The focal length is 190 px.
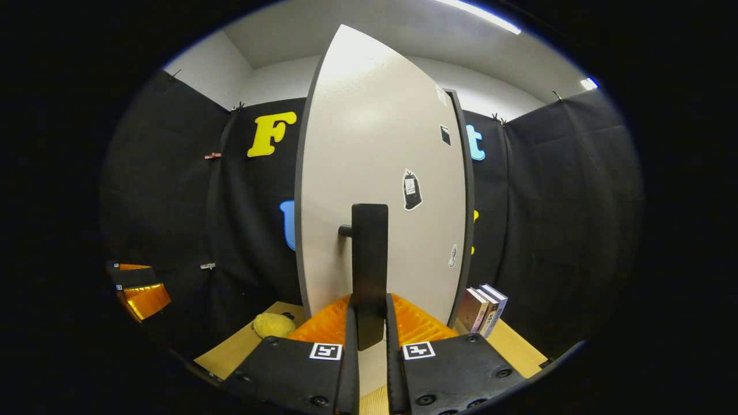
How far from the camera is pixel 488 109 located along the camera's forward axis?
0.960 m

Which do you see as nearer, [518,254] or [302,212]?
[302,212]

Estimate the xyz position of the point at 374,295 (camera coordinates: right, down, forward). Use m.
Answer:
(0.003, 0.066, 0.117)

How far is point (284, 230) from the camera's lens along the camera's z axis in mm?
796

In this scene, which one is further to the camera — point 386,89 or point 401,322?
point 386,89

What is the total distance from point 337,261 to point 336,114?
0.143m

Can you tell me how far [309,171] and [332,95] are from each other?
0.291 ft

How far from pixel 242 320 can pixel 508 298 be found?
1619mm

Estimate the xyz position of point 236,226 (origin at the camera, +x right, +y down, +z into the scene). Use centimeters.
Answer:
(-70.5, 8.5, 78.6)

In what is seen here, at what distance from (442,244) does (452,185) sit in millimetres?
118

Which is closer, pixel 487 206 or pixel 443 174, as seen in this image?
pixel 443 174

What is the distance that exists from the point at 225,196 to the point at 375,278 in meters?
1.056

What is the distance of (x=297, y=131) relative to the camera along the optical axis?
32.82 inches

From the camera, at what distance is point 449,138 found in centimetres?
30.9

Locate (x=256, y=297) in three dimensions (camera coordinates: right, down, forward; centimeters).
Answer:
(-62.8, 53.8, 78.1)

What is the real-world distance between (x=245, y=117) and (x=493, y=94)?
1.865 meters

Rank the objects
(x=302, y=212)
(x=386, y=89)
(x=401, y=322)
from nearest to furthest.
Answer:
(x=401, y=322)
(x=302, y=212)
(x=386, y=89)

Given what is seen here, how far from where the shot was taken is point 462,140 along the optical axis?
1.145 feet

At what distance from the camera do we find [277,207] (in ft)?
2.644

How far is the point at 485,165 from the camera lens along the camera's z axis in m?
0.928

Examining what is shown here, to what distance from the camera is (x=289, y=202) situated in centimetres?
80.1

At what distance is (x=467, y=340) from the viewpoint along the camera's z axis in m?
0.060

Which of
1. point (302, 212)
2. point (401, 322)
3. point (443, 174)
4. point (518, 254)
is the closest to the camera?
point (401, 322)
